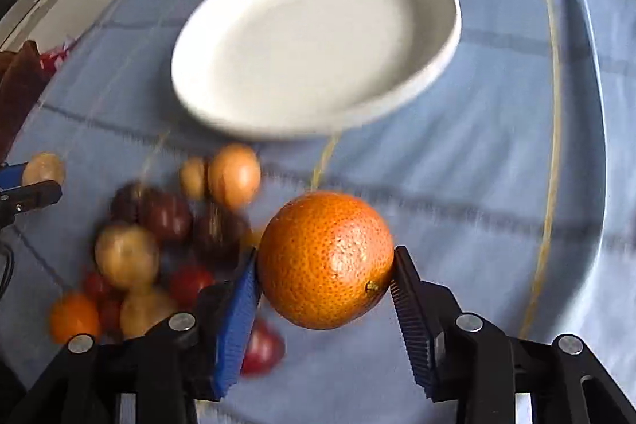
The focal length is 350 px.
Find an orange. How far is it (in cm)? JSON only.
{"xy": [326, 252], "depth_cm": 9.9}
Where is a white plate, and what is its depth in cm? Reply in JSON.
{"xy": [323, 38], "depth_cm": 30.0}
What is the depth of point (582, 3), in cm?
26.2
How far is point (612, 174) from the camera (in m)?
0.185
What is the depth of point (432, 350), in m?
0.069
